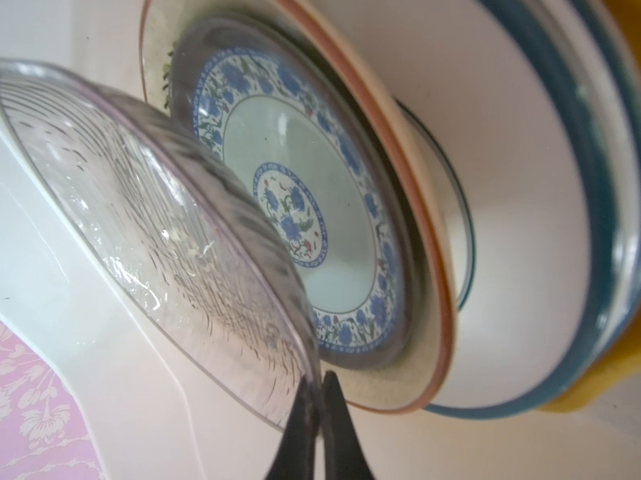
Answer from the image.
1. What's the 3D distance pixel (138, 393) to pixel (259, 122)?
17.4cm
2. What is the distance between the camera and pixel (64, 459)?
35.2cm
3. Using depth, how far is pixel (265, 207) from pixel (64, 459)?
46.5cm
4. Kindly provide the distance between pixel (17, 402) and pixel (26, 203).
38.4cm
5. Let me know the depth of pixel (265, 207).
14.4cm
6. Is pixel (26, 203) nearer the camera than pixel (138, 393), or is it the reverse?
Pixel (26, 203)
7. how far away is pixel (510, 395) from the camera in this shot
8.7cm
